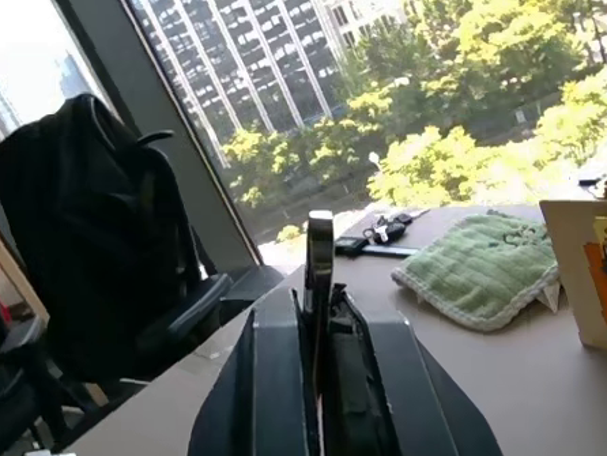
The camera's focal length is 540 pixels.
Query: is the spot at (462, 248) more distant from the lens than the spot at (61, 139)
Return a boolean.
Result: False
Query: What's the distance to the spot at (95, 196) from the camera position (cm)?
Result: 91 cm.
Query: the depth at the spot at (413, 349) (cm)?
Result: 8 cm.
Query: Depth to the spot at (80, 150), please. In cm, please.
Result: 92 cm.
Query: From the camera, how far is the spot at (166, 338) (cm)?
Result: 84 cm.
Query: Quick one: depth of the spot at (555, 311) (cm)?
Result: 47 cm.
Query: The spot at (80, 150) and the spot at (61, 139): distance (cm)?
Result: 4 cm.
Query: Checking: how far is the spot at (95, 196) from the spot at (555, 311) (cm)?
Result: 73 cm.
